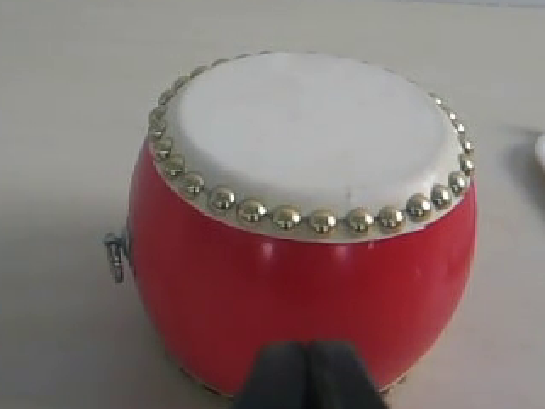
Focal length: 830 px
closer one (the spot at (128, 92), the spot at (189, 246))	spot at (189, 246)
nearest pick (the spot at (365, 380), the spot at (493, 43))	spot at (365, 380)
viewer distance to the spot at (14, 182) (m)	0.441
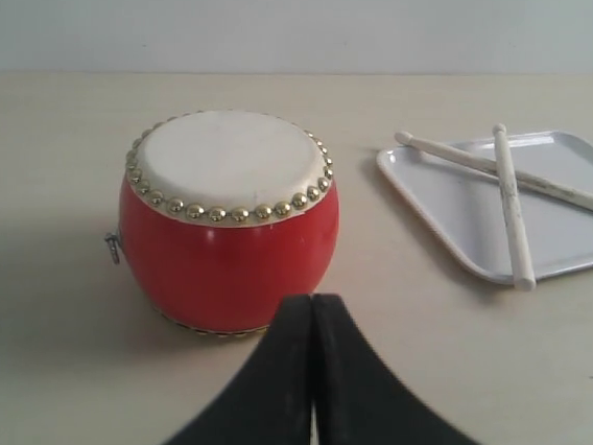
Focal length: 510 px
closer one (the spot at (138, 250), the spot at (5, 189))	spot at (138, 250)
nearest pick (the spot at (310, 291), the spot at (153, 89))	spot at (310, 291)
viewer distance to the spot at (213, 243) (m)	0.274
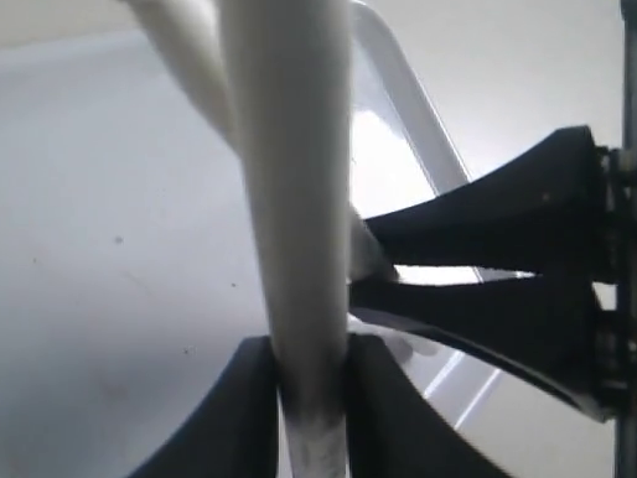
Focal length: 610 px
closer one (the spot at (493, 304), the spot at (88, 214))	spot at (493, 304)
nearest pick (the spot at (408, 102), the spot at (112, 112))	spot at (112, 112)
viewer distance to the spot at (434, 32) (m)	0.354
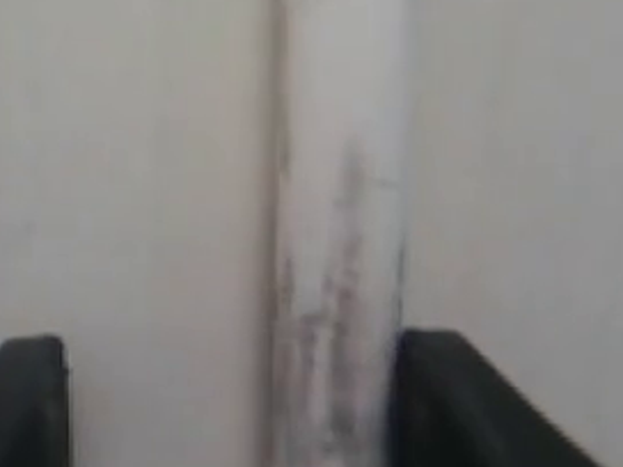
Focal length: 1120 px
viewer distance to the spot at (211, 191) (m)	0.123
